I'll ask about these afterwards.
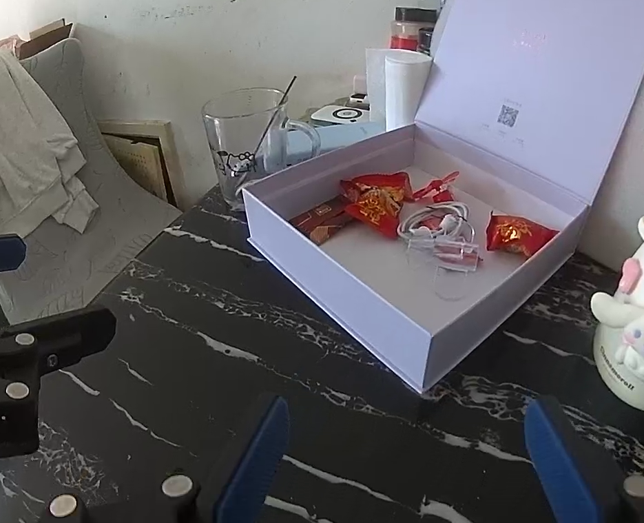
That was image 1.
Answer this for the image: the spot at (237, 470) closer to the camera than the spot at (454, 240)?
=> Yes.
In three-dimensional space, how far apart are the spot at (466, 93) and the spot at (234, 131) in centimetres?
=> 23.6
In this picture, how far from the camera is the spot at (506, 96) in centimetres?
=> 36.3
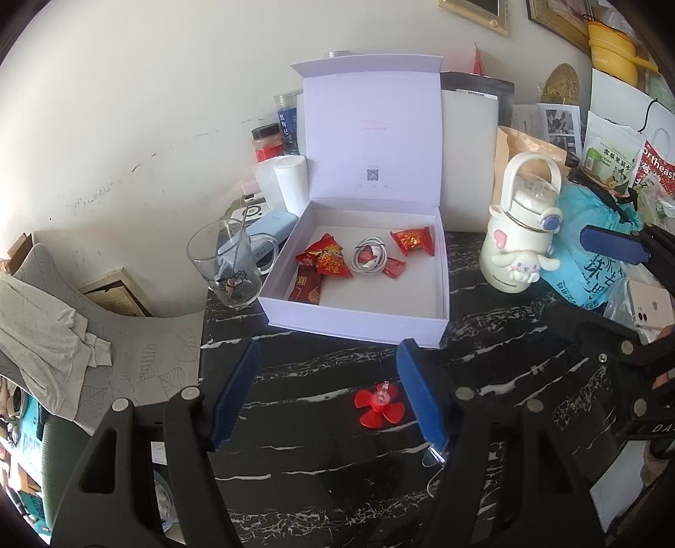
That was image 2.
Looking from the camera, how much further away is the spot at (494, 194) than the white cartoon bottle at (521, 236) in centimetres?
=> 12.1
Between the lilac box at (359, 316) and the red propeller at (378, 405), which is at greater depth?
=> lilac box
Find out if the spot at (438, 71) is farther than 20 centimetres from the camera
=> Yes.
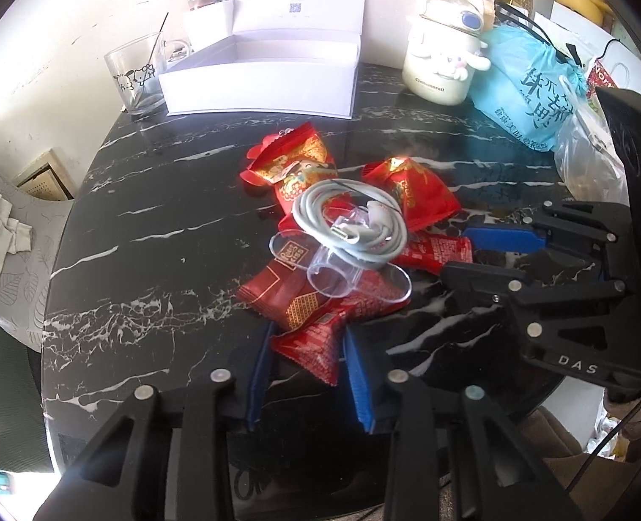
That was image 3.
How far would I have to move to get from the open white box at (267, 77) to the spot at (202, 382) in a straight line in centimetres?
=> 25.4
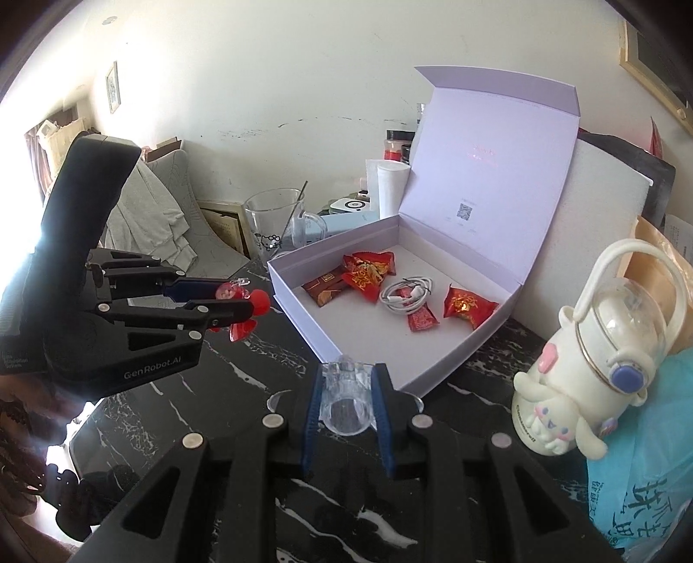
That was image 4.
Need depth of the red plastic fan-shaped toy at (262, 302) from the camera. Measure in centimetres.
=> 19.6
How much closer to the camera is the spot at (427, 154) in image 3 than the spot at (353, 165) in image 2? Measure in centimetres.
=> 18.0
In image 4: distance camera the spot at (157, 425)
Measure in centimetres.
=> 21.0
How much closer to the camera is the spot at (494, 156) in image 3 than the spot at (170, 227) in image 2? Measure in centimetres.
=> 38.4
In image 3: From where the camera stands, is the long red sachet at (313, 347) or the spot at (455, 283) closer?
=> long red sachet at (313, 347)
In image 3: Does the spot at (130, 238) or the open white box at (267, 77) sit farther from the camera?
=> open white box at (267, 77)
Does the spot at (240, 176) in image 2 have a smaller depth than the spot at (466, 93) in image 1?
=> No.
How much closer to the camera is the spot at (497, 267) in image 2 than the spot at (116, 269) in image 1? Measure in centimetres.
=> 52.4
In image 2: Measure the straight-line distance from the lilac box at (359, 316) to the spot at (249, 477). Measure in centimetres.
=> 21.8
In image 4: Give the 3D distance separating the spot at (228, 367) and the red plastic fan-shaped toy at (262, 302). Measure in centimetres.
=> 12.4
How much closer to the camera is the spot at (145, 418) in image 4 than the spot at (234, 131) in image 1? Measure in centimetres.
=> 15.7
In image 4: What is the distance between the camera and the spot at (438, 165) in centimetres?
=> 32.2
